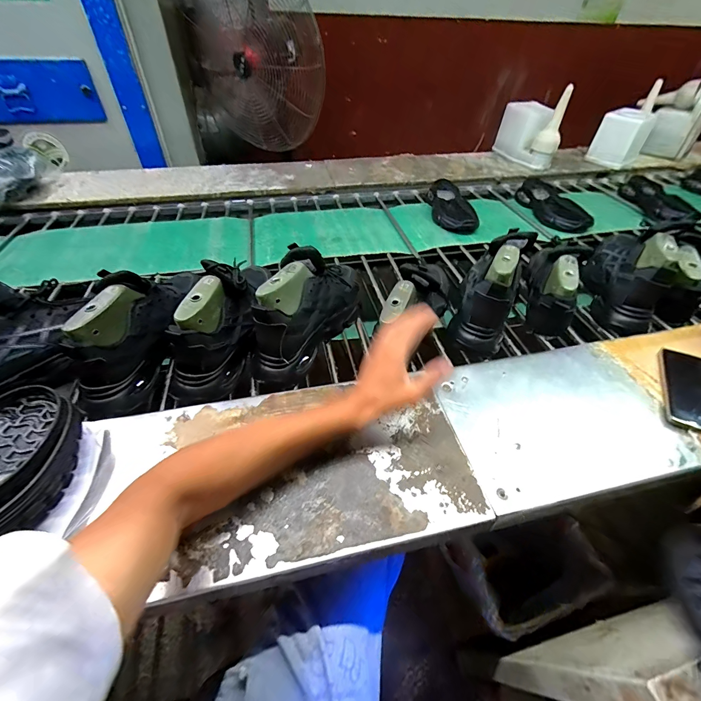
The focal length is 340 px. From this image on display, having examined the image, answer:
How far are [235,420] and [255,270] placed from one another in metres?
0.342

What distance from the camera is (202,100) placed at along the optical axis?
4.937 ft

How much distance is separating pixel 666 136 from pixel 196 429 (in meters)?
1.925

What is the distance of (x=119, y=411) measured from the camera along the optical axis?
508mm

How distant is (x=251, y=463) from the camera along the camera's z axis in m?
0.357

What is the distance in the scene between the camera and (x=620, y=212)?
1.092 metres

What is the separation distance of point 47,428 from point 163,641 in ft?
2.556

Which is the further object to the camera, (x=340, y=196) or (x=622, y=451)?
(x=340, y=196)

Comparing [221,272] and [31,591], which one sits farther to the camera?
[221,272]

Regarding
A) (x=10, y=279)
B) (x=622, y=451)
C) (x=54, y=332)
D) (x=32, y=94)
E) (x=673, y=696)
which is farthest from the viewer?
(x=32, y=94)

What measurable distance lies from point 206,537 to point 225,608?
684 millimetres

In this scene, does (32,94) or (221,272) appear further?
(32,94)

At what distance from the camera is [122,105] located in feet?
3.722

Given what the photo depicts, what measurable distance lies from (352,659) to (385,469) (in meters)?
0.230

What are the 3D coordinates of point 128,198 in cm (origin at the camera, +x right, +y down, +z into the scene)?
(-67.8, -46.4, 103.5)

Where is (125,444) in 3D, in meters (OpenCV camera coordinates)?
(-0.305, 0.127, 0.461)

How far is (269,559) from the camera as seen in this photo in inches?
14.44

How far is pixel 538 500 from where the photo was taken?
424 mm

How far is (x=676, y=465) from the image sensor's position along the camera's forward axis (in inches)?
18.08

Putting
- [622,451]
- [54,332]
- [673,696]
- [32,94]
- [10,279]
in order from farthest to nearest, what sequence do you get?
[32,94] → [10,279] → [54,332] → [622,451] → [673,696]

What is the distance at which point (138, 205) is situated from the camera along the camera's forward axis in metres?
1.062

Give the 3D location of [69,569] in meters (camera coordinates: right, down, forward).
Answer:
(-0.146, 0.114, 0.176)

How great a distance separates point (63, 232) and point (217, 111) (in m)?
1.035
